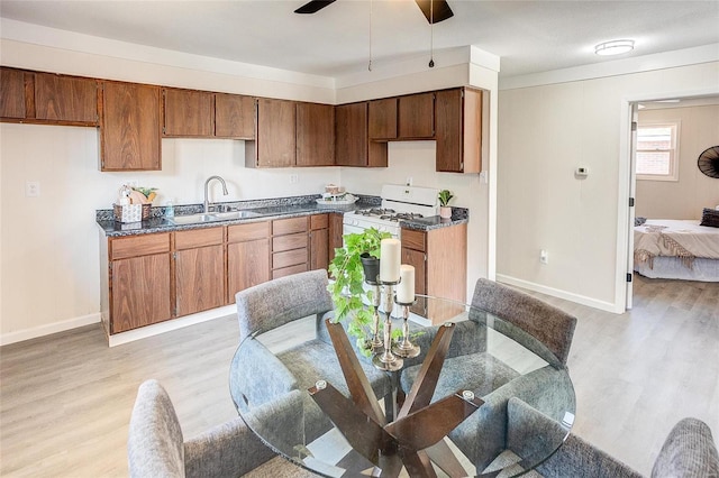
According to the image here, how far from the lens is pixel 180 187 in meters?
4.32

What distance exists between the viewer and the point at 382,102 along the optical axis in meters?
4.62

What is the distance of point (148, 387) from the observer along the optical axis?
130 centimetres

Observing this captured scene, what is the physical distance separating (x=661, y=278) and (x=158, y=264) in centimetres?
583

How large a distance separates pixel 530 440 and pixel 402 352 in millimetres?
616

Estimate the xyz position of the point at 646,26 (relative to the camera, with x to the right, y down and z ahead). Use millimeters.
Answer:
(2083, -1545, 3191)

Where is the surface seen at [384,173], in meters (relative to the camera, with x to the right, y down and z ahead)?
(0.29, -0.76, 5.09)

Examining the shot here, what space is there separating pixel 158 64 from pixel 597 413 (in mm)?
4368

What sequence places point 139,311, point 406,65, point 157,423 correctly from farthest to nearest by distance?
point 406,65
point 139,311
point 157,423

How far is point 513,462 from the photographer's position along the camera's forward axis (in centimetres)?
132

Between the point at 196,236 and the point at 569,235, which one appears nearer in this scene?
the point at 196,236

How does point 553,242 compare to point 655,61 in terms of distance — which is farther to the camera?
point 553,242

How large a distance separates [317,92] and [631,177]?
3.48m

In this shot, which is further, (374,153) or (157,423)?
(374,153)

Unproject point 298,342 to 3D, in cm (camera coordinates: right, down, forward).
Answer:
(-31, 52, 221)

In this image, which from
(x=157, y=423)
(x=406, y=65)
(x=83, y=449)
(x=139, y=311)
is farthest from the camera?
(x=406, y=65)

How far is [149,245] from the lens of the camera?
3.62 meters

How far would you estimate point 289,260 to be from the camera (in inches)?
181

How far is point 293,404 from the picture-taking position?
1503 millimetres

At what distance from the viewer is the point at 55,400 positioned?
2752 millimetres

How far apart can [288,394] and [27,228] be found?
3.24 metres

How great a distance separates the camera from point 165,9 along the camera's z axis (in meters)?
2.92

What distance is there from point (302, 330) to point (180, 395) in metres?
1.12
